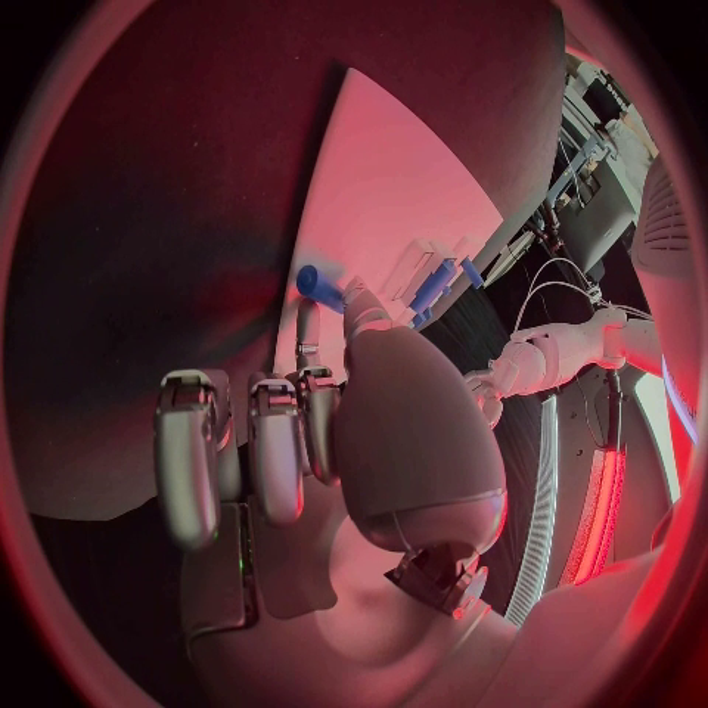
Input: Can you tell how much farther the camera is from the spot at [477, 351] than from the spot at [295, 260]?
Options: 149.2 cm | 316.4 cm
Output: 149.2 cm
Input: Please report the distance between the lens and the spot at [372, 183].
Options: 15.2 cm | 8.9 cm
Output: 8.9 cm
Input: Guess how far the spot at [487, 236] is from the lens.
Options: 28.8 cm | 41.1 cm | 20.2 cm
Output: 28.8 cm
